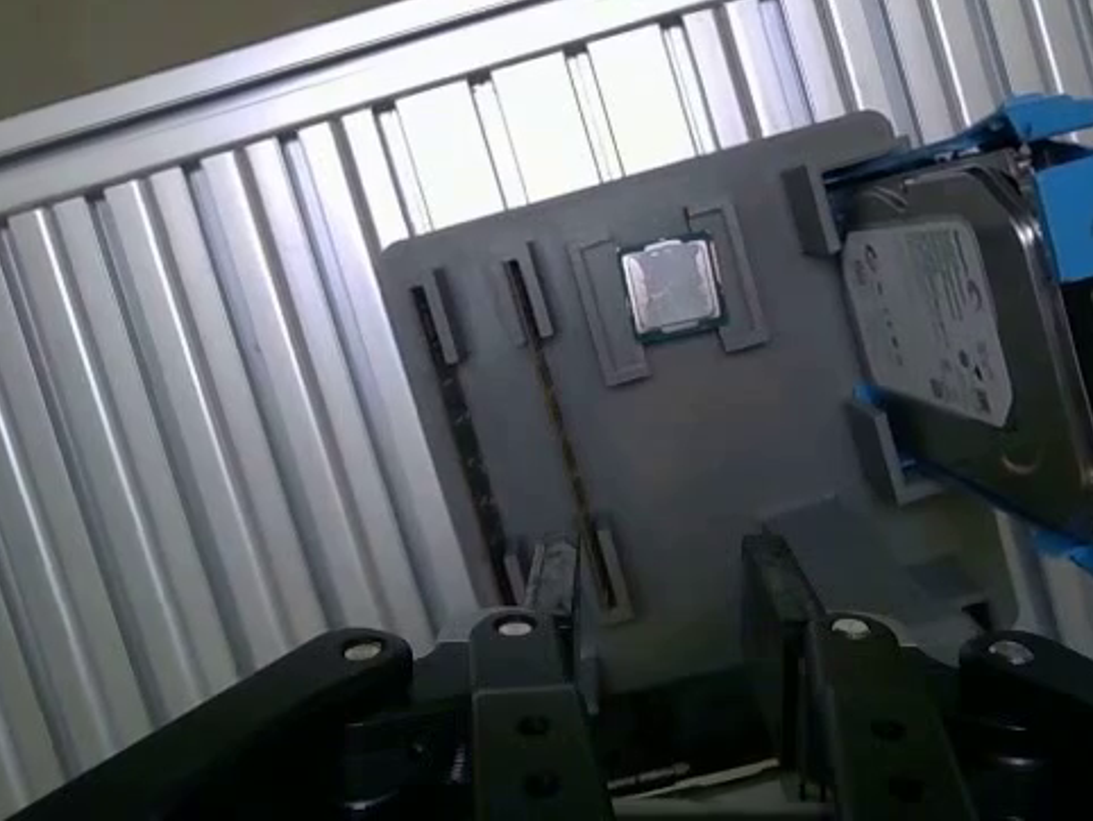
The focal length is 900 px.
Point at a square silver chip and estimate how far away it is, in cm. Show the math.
Pixel: (672, 275)
Edges: (664, 242), (682, 331)
Size in pixels = sqrt((682 - 664)^2 + (331 - 242)^2) = 91 px
Physical size: about 3.4 cm
Distance from the camera = focal length * physical size / size in pixels = 900 * 3.4 / 91 = 33.6 cm
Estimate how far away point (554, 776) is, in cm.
7.9
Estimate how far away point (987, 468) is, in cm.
25.9
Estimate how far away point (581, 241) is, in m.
0.341
